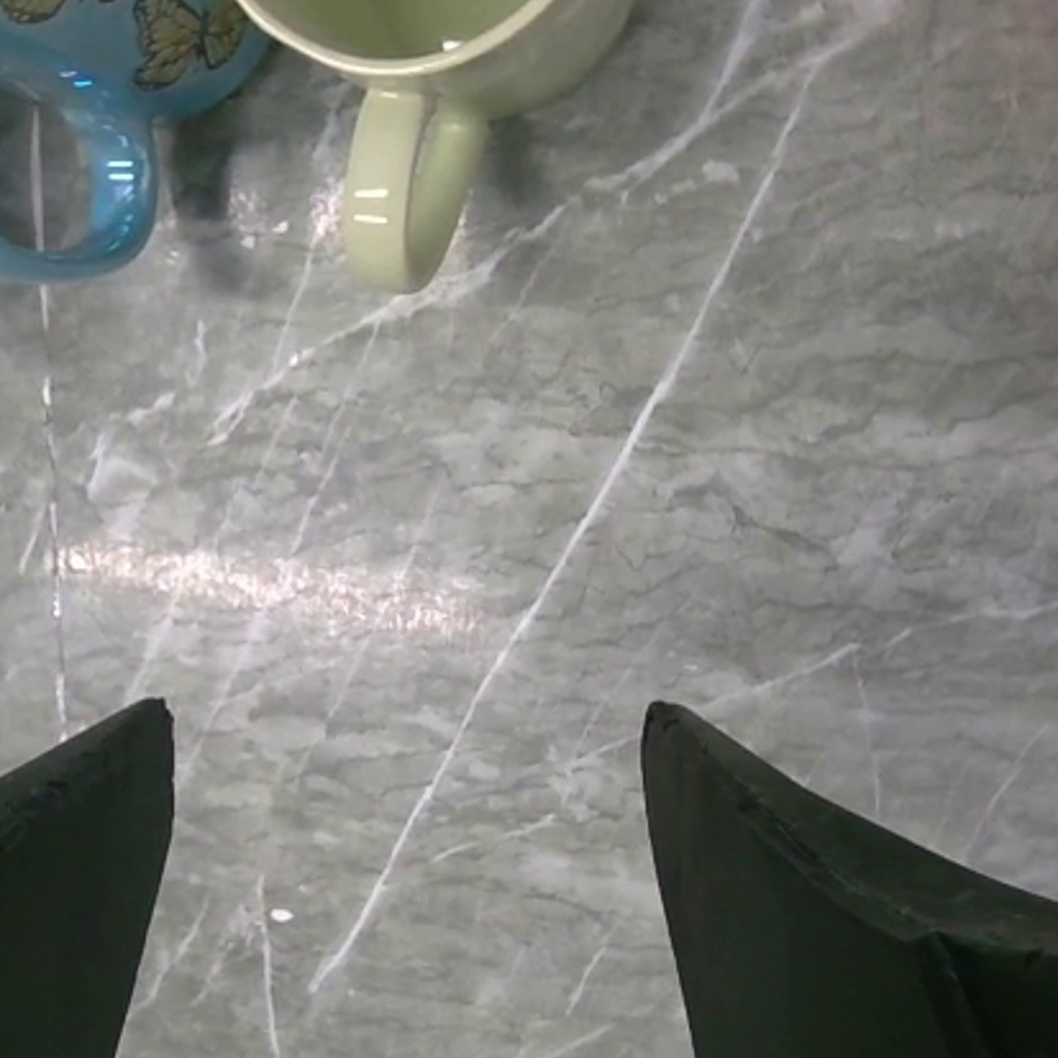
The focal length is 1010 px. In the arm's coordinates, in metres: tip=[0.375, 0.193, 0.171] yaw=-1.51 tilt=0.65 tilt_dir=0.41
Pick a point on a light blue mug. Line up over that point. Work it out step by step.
Light blue mug: at (119, 62)
Going straight down, the gripper lands at: (561, 526)
Gap right in the picture: about -0.092 m
Gap up in the picture: about 0.114 m
Picture right, in the arm's axes = (cos(yaw), sin(yaw)) = (cos(-1.51), sin(-1.51)) = (0.061, -0.998)
Picture up, in the arm's axes = (-sin(yaw), cos(yaw)) = (0.998, 0.061)
Move = gap right * picture right + gap up * picture up = -0.092 * (0.061, -0.998) + 0.114 * (0.998, 0.061) = (0.108, 0.099) m
New position = tip + move = (0.375, 0.193) + (0.108, 0.099) = (0.483, 0.292) m
Distance to move = sqrt(0.108^2 + 0.099^2) = 0.147 m
Lined up already (within 0.02 m)? 0.147 >= 0.02, so no
